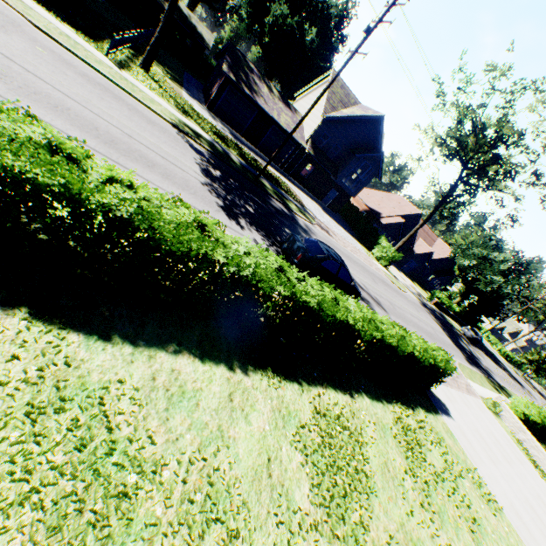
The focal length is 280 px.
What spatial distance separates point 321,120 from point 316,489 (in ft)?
106

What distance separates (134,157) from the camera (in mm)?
9584

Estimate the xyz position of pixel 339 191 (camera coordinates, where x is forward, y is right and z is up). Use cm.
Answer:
(3578, 854, 1047)

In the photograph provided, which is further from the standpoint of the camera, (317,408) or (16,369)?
(317,408)

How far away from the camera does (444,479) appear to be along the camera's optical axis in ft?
27.6

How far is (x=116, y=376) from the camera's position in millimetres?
4208

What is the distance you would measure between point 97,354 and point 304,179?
32.6 metres

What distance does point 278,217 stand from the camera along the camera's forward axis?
54.4 ft

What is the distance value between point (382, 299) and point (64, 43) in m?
22.4

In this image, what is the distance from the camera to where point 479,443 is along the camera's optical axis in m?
12.8

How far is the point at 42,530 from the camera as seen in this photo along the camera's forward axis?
275 cm

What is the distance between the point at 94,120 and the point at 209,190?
4.47 m

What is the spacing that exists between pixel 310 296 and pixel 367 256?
25.4m

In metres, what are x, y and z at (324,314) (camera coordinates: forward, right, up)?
(7.13, 1.32, -1.04)

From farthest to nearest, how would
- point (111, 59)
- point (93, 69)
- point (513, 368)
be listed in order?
point (513, 368) → point (111, 59) → point (93, 69)

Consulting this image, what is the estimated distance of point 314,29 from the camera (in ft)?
172

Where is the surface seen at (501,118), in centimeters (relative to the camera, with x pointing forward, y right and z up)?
(2234, 1839, 1249)

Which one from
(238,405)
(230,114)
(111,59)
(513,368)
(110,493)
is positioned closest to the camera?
(110,493)

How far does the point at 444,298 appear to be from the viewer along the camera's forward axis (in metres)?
40.2

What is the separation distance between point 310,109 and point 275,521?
18.5 m

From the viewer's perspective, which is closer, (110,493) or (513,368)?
(110,493)

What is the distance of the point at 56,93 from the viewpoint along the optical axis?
8.99 meters

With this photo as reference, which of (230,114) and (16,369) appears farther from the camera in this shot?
(230,114)
